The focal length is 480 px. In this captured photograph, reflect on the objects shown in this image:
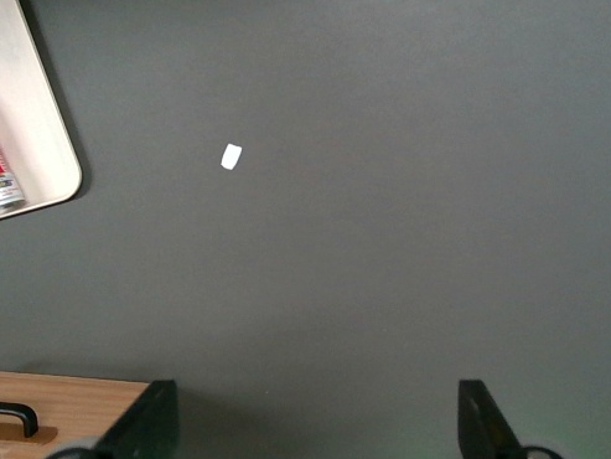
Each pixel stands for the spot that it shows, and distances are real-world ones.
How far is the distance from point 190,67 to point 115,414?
417 mm

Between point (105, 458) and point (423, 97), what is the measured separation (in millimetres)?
530

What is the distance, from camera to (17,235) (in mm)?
634

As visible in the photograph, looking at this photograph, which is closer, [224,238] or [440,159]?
[440,159]

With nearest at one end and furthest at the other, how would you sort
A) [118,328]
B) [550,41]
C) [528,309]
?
[550,41] → [528,309] → [118,328]

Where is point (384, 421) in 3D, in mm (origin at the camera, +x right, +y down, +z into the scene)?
(107, 257, 634)

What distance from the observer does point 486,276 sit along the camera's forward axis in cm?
59.0

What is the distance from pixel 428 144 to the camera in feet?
1.87

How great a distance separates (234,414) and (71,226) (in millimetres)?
324

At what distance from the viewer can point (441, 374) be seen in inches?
24.26

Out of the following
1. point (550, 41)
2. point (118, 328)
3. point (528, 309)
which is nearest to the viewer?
point (550, 41)

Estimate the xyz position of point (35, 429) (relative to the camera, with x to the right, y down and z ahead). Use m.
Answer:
(-0.289, 0.215, 0.535)

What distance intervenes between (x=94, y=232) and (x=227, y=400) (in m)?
0.28

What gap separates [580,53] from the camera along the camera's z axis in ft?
1.76

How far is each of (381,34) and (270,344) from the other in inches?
16.09

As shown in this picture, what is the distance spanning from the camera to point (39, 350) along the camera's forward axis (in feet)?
2.15

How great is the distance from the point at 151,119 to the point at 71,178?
4.99 inches

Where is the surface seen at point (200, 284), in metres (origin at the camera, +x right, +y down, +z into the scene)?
(-0.133, 0.070, 0.623)

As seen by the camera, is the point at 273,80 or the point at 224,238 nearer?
the point at 273,80

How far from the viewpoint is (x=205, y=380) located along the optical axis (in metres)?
0.64

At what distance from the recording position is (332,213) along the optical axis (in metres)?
0.59

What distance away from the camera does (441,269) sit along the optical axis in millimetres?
593
